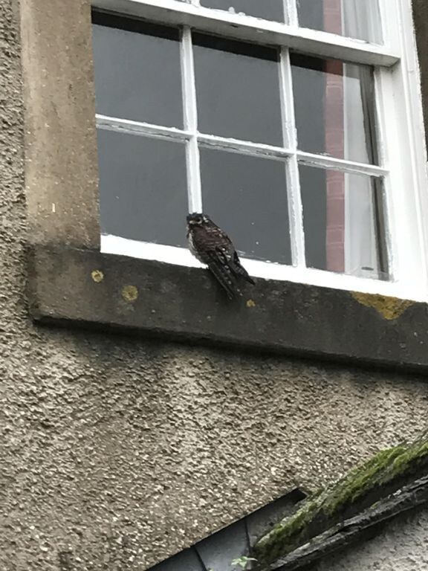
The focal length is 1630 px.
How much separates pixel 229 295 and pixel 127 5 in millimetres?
1173

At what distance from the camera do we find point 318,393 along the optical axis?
17.0 feet

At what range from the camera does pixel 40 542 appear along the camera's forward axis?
15.1 feet

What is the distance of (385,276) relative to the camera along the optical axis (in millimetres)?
5746

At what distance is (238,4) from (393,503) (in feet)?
7.30

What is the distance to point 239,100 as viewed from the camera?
5.79 meters

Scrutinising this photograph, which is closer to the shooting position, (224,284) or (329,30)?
(224,284)

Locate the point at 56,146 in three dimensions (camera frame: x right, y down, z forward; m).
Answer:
(-0.49, -0.43, 5.09)

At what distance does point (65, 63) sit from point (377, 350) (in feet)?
4.48

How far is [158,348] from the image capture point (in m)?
5.01

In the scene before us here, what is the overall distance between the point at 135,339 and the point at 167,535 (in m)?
0.61

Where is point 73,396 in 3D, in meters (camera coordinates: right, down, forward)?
(-0.42, 0.33, 4.81)

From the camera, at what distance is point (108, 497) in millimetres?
4750

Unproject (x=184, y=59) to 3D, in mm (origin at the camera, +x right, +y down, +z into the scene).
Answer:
(-103, -796, 5719)

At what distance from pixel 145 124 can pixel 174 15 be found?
43cm

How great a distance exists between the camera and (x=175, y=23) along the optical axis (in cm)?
571

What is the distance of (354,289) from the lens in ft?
18.3

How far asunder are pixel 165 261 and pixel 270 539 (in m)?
1.01

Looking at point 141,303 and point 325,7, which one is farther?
point 325,7

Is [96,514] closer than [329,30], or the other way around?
[96,514]

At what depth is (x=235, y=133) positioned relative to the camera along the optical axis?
5.71m
